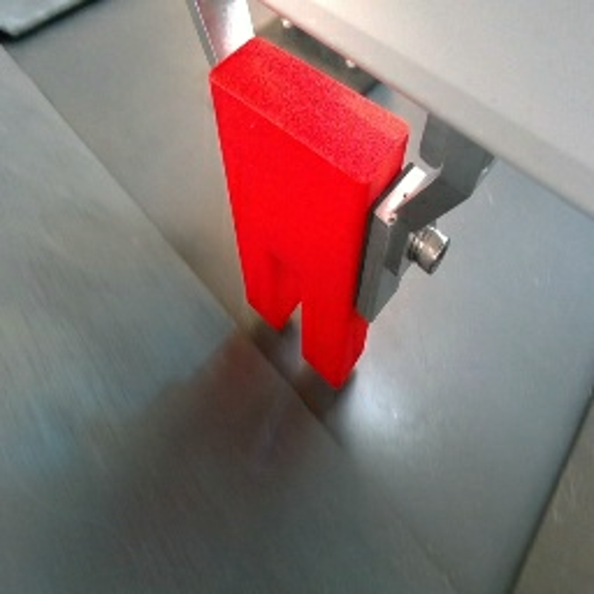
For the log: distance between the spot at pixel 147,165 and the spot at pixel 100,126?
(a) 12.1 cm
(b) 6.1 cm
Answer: b
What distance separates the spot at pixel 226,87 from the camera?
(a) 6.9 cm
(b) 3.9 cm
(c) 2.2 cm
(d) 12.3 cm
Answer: d
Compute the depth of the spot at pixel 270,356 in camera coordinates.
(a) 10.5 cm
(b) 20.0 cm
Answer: b
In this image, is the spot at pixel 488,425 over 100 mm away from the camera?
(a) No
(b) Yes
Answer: b
